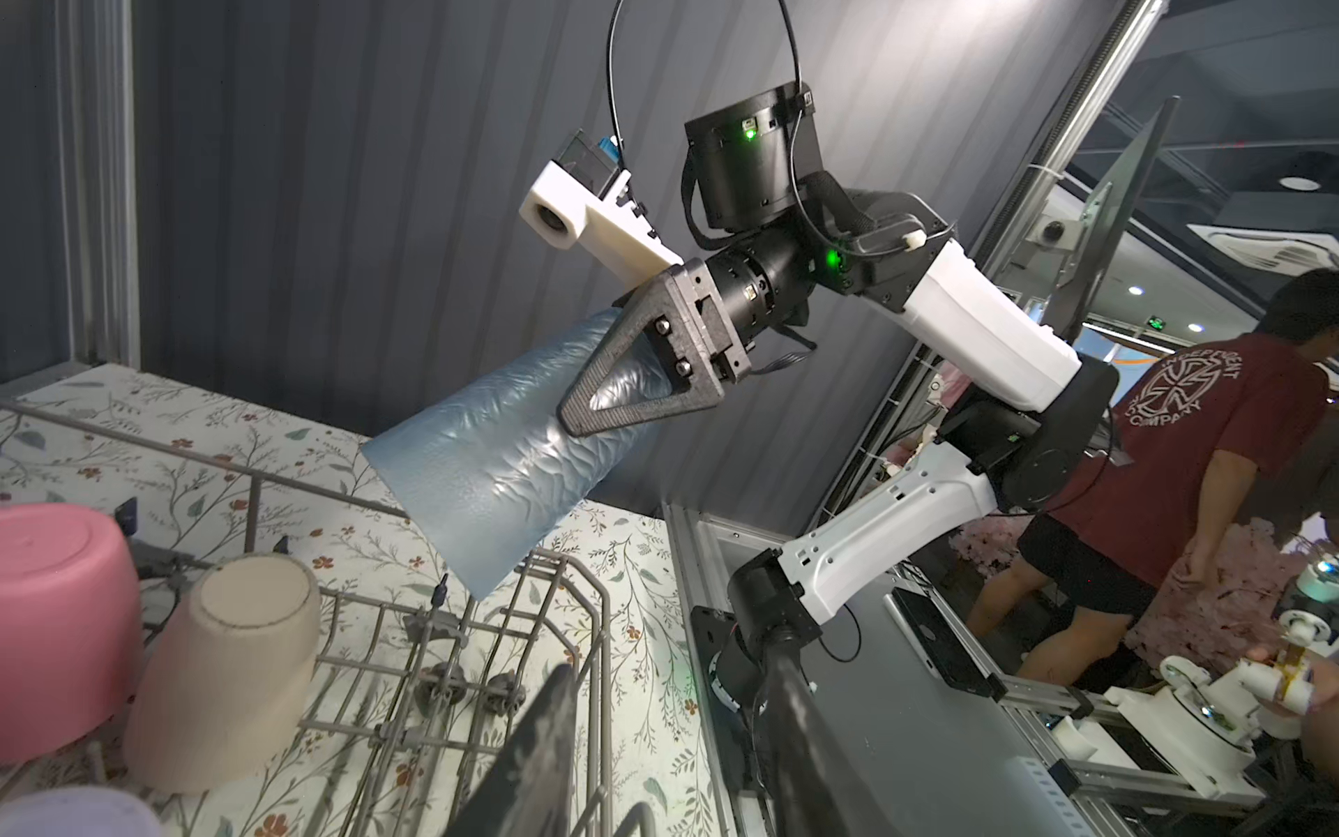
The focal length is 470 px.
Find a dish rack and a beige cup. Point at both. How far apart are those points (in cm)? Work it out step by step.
Dish rack: pixel (406, 727), depth: about 35.4 cm
Beige cup: pixel (216, 710), depth: about 25.4 cm
Offset across the image: about 8.5 cm
Depth offset = 35.4 - 25.4 = 10.0 cm
Distance = sqrt(offset across the image^2 + depth offset^2) = sqrt(8.5^2 + 10.0^2) = 13.1 cm
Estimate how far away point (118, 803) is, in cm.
15.4
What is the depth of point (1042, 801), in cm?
56.1
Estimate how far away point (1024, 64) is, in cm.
58.4
